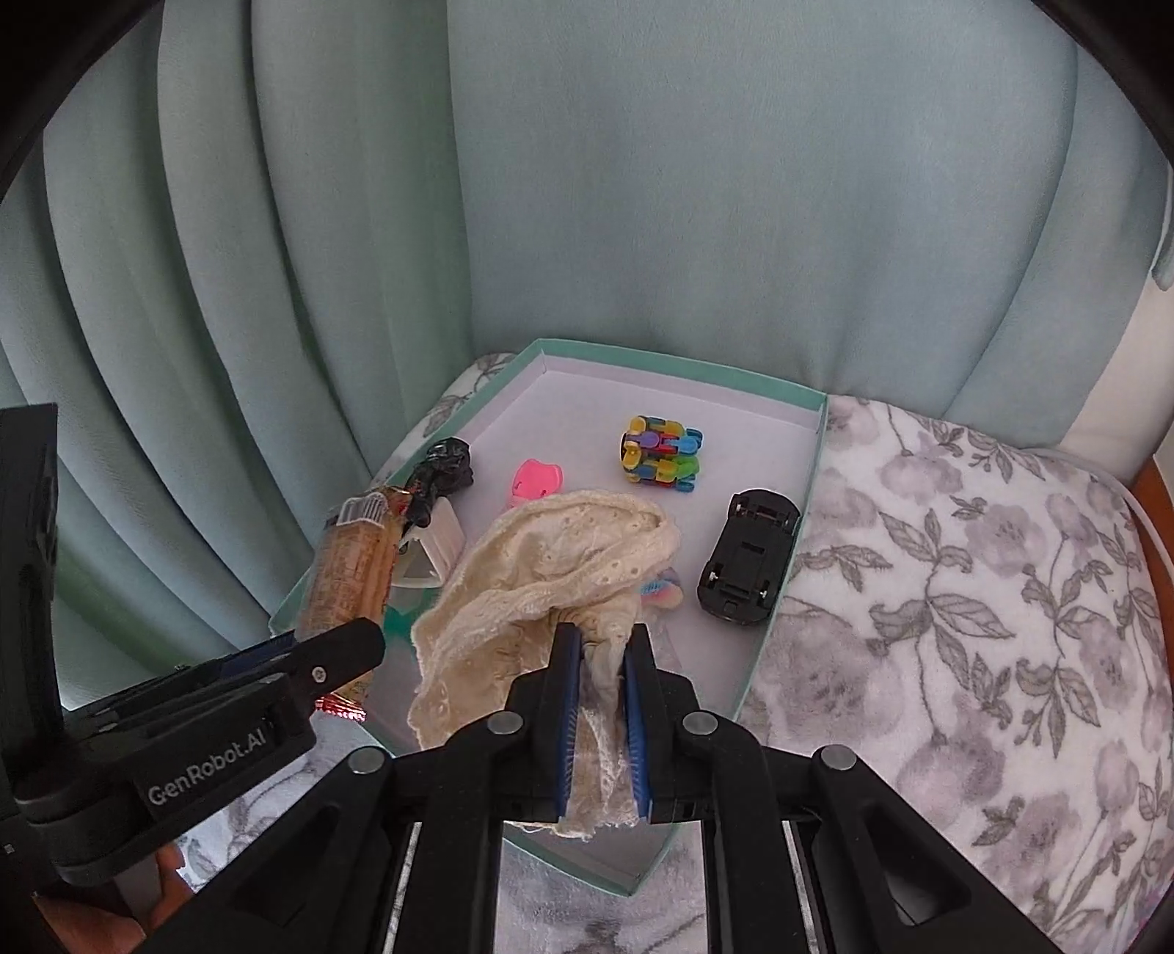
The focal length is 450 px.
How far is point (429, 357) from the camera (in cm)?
33.6
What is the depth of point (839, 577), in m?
0.208
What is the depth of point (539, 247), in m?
0.281
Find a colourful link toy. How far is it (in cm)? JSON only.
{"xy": [658, 452], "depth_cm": 24.2}
